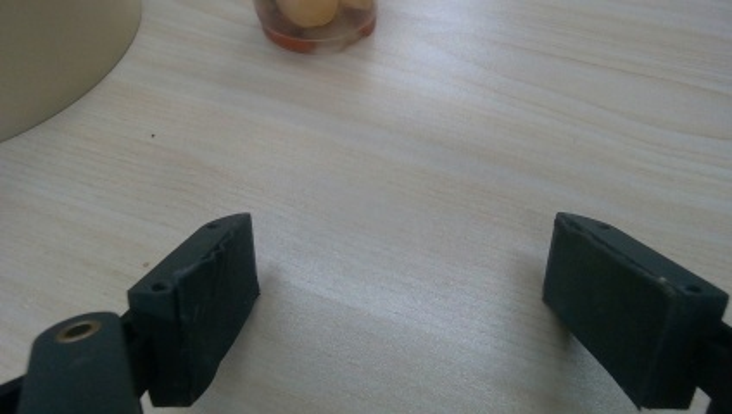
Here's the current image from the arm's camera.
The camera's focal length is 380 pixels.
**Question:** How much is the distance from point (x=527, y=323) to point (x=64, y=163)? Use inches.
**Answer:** 6 inches

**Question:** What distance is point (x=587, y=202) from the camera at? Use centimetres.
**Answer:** 12 centimetres

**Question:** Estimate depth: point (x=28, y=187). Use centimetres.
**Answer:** 13 centimetres

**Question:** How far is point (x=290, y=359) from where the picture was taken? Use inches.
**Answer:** 4 inches

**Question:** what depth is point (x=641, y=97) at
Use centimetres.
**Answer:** 14 centimetres

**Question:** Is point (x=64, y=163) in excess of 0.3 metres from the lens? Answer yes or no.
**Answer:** No

